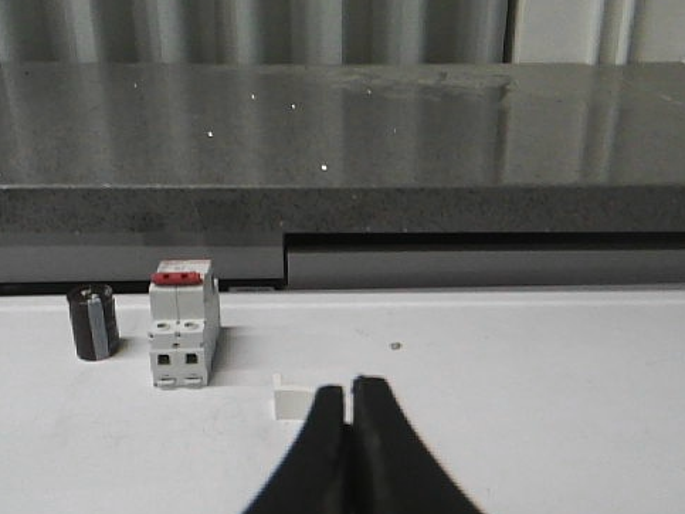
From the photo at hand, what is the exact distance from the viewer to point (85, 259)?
0.57m

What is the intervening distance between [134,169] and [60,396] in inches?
7.95

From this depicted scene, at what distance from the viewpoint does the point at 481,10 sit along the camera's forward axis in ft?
3.43

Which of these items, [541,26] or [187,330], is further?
[541,26]

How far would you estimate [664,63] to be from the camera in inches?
41.71

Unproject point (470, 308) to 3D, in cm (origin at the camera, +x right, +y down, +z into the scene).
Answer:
(10.2, 4.1, 55.9)

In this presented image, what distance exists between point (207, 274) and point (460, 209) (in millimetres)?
203

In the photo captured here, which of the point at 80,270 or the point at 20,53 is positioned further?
the point at 20,53

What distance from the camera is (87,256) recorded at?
57.1cm

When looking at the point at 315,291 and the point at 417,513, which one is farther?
the point at 315,291

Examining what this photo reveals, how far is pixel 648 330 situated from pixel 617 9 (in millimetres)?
691

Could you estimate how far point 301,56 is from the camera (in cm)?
107.0

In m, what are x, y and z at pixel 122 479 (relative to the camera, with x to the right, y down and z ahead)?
(-0.120, 0.121, 0.386)

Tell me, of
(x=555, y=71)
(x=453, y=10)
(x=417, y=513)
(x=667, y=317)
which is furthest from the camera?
(x=453, y=10)

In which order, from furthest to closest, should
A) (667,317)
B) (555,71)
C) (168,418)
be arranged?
(555,71), (667,317), (168,418)

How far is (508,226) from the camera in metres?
0.55

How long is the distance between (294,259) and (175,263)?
12.0 centimetres

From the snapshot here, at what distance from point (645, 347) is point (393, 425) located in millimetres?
466

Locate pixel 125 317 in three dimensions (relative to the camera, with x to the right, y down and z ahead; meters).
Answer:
(-0.169, 0.047, 0.547)

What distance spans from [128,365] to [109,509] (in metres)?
0.14

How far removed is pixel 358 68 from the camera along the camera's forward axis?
1.02 meters

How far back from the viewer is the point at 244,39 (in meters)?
1.04

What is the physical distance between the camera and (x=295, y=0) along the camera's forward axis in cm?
104.2
